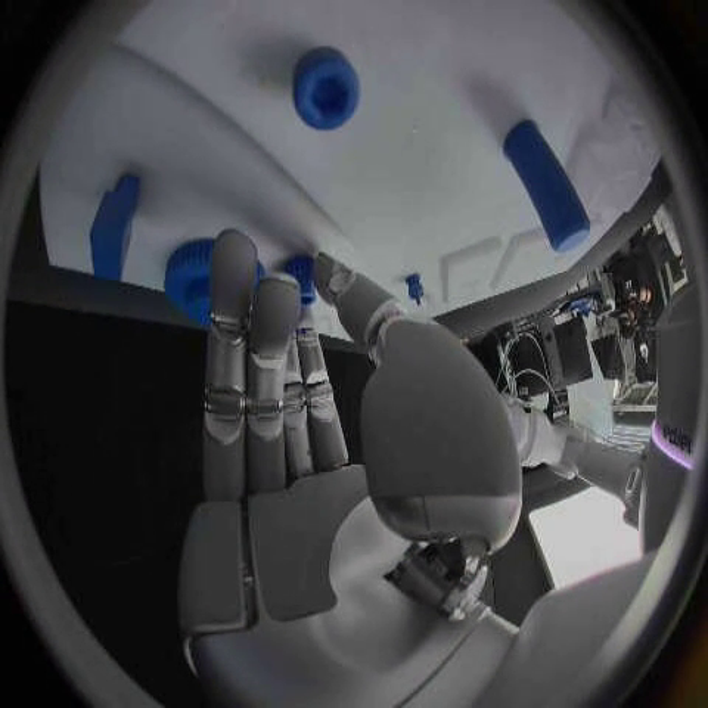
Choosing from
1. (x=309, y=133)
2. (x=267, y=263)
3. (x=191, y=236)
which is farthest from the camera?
(x=267, y=263)

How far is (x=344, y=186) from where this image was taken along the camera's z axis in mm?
79

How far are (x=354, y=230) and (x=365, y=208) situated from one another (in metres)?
0.015

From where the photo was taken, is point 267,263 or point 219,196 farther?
point 267,263

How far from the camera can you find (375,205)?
0.092 meters

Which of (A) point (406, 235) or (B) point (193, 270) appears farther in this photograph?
(A) point (406, 235)

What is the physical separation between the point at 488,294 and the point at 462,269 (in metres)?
0.135

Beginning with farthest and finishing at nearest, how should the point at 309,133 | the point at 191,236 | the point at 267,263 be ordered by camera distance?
the point at 267,263 → the point at 191,236 → the point at 309,133

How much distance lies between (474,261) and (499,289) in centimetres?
14.4

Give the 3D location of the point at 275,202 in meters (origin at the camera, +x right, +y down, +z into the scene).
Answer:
(-0.032, -0.054, 0.077)

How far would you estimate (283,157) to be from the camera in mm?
58

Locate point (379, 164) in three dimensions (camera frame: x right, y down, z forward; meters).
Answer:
(0.014, -0.064, 0.069)

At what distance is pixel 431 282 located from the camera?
18.3cm

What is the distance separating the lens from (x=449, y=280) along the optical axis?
17.0 centimetres

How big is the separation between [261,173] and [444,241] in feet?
0.397

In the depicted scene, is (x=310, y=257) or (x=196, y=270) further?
(x=310, y=257)

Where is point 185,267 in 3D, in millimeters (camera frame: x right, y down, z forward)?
(-80, -34, 76)

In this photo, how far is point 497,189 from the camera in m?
0.080

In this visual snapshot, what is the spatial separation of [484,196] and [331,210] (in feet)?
0.291

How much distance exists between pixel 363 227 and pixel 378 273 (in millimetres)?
52

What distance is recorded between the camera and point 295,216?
0.087 metres

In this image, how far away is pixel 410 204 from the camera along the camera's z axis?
0.092 m

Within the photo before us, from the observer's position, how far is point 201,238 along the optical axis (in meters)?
0.078
